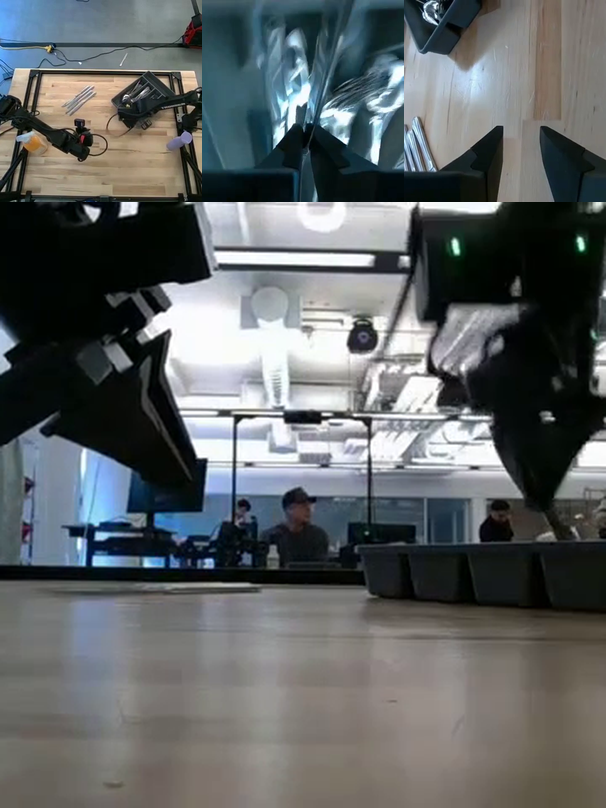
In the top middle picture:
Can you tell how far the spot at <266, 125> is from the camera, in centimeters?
19.1 centimeters

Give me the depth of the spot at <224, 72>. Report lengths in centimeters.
14.9 centimeters

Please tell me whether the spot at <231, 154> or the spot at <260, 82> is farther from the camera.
the spot at <231, 154>

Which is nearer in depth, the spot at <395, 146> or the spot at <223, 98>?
the spot at <223, 98>

